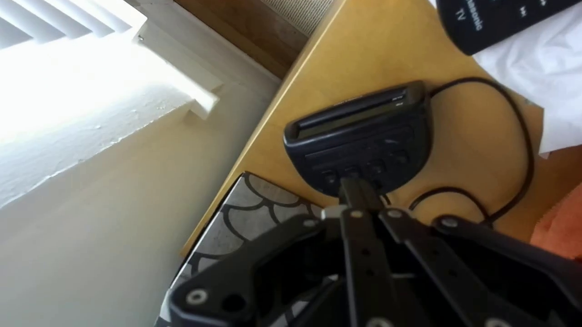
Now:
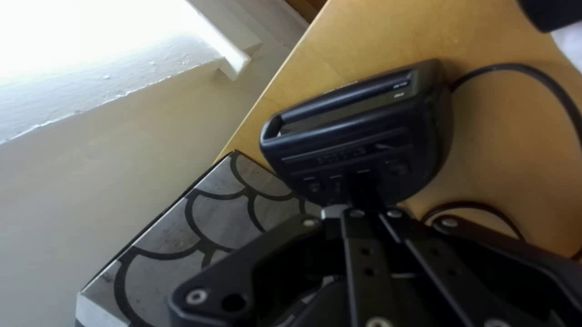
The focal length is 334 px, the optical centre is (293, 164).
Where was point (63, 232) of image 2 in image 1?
[77, 277]
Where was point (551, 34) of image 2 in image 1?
[472, 56]
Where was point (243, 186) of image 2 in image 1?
[261, 198]
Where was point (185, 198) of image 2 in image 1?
[220, 212]
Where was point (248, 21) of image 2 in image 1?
[205, 65]
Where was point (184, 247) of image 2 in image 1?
[234, 248]
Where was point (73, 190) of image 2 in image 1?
[80, 237]
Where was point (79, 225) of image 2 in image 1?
[91, 269]
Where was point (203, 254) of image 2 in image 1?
hidden
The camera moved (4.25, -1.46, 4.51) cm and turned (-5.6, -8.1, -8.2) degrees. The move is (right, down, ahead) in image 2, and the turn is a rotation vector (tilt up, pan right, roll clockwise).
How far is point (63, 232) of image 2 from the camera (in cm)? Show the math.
Match in image 1: (77, 277)
Lens distortion: small
Without the rotation = (77, 277) rotated by (5.6, 8.1, 8.2) degrees = (133, 209)
Shift in x = 133 - 63 = 70 px
Pixels from centre = 133 - 293 = -160 px
Depth = (focal length · move right - pixels from centre · move ahead) / shift = (334 · 4.25 - (-160) · 4.51) / 70 = (1419.5 - (-721.6)) / 70 = 2141.1 / 70 = 30.6 cm
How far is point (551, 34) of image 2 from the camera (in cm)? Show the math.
Match in image 1: (472, 56)
Lens distortion: small
Without the rotation = (472, 56) rotated by (5.6, 8.1, 8.2) degrees = (565, 40)
Shift in x = 565 - 551 = 14 px
Pixels from centre = 565 - 293 = 272 px
Depth = (focal length · move right - pixels from centre · move ahead) / shift = (334 · 4.25 - 272 · 4.51) / 14 = (1419.5 - 1226.72) / 14 = 192.78 / 14 = 13.8 cm
